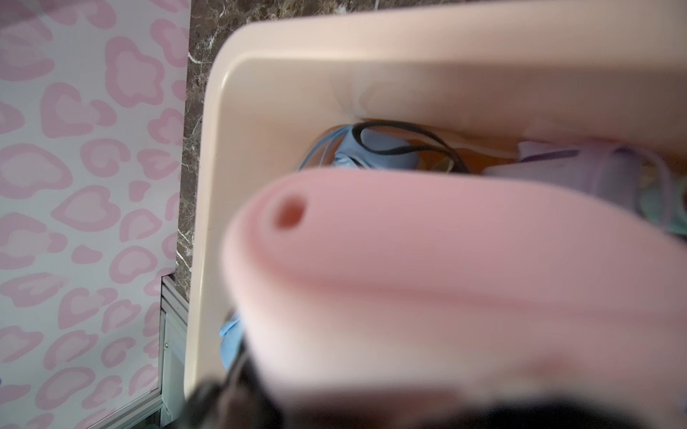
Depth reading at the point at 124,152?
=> I'd estimate 39.3 centimetres.
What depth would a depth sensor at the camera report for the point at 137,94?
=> Estimated at 38.2 centimetres.
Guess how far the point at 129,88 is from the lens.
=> It's about 37.2 centimetres away.
